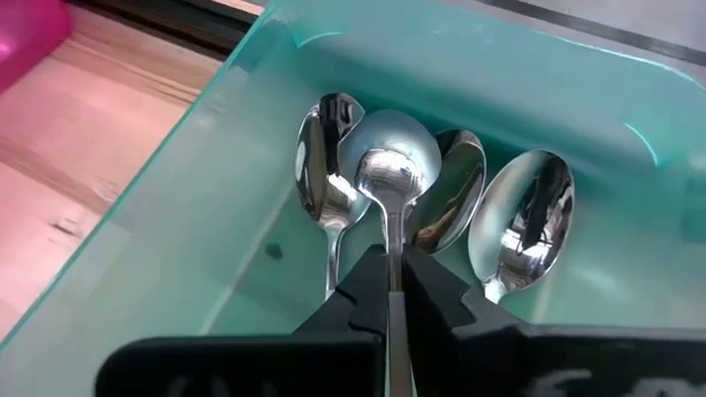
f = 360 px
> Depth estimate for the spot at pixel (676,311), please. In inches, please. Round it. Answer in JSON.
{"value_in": 5}
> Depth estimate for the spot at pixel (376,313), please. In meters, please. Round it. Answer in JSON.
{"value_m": 0.06}
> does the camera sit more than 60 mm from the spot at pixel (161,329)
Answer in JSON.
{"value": true}
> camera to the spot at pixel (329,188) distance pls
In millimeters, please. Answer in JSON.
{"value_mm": 131}
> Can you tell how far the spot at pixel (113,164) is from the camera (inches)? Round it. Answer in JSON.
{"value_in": 6}
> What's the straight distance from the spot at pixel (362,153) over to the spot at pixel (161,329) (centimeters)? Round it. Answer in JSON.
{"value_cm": 10}
